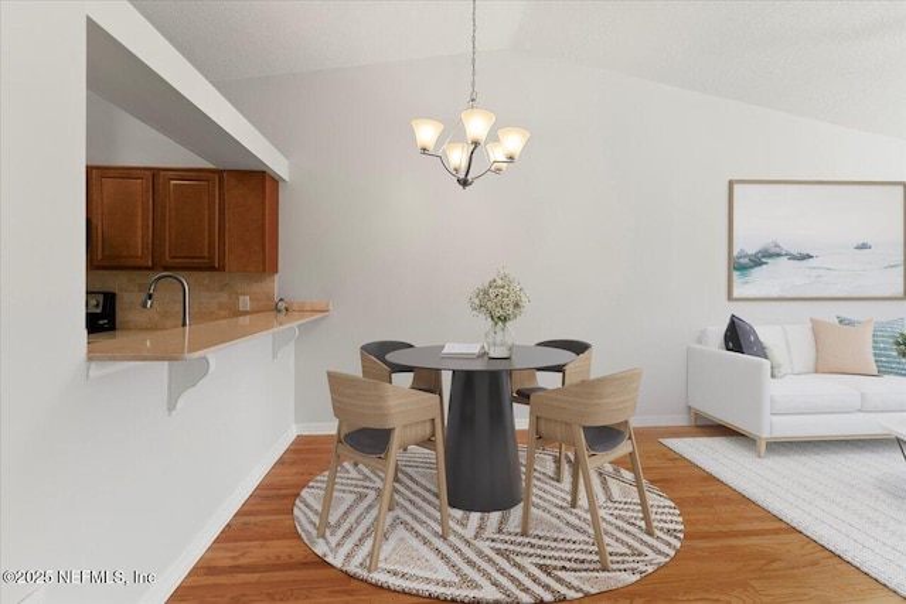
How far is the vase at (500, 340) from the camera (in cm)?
283.8
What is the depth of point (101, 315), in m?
3.998
